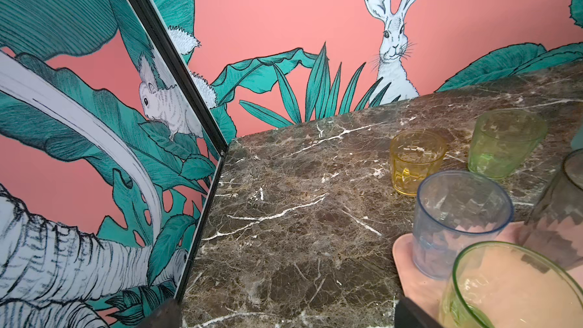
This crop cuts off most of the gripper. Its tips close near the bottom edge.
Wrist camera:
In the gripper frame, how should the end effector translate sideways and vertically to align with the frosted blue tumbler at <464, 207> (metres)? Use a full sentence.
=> Aligning the claw with the frosted blue tumbler at <464, 207> in the gripper frame takes 0.221m right and 0.056m down.
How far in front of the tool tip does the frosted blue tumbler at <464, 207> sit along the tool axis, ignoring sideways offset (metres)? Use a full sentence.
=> The approach-axis offset between the TCP and the frosted blue tumbler at <464, 207> is 0.163m.
